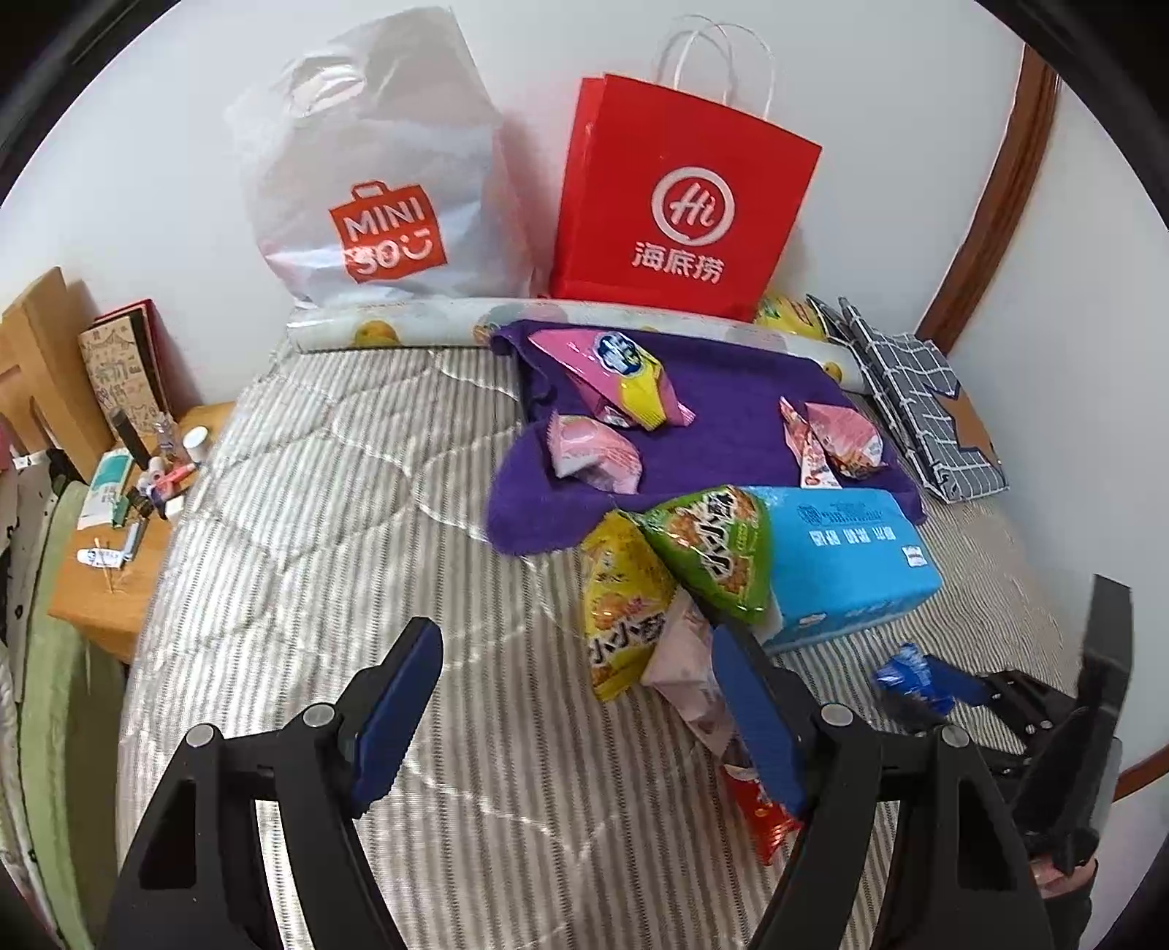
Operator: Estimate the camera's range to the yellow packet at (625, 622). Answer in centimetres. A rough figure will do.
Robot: Around 21 centimetres.
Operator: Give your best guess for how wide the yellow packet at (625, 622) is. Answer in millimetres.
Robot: Around 42 millimetres.
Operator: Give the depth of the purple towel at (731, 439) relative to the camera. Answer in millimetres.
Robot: Around 354 millimetres.
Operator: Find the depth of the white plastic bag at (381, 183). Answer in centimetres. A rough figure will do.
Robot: Around 26 centimetres.
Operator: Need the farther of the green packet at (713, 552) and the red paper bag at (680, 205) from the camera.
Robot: The red paper bag.
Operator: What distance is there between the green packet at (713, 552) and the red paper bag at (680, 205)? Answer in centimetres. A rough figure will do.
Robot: Around 35 centimetres.
